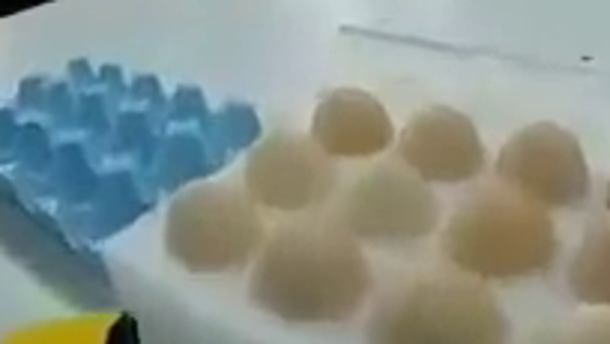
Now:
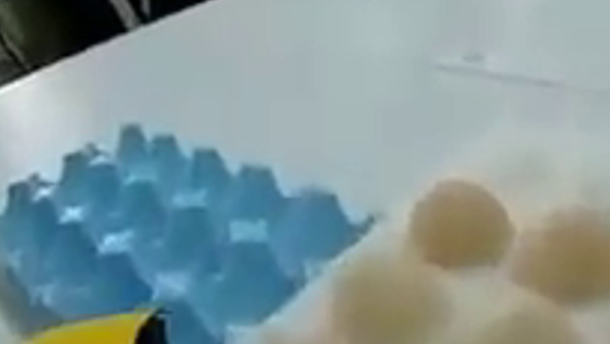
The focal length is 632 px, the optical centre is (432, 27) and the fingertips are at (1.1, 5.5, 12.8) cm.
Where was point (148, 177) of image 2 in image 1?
[97, 91]
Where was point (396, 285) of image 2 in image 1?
[299, 164]
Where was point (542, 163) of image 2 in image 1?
[433, 97]
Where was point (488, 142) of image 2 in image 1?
[389, 82]
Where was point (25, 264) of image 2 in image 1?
out of view
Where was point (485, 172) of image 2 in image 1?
[382, 97]
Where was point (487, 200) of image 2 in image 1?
[379, 114]
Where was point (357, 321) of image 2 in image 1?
[265, 186]
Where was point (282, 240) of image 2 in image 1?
[209, 135]
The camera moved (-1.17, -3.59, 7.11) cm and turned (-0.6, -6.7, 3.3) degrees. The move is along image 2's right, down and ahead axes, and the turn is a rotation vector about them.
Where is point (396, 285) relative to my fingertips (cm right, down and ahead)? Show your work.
Same point in image 1: (299, 164)
Lens distortion: too large to triangulate
Estimated depth ≈ 21.9 cm
Right of the camera ≈ -1.3 cm
Down from the camera ≈ 9.5 cm
From the fingertips = (right, down, depth) - fingertips = (-1.3, 9.5, 21.9) - (1.1, 5.5, 12.8) = (-2.4, 4.0, 9.1) cm
Between the fingers? no
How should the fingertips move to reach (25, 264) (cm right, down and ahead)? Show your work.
Same point in image 1: out of view, so can't triangulate
Estimated depth ≈ 26.1 cm
Right of the camera ≈ -21.1 cm
Down from the camera ≈ 12.3 cm
From the fingertips = (right, down, depth) - fingertips = (-21.1, 12.3, 26.1) - (1.1, 5.5, 12.8) = (-22.2, 6.8, 13.3) cm
Between the fingers? no
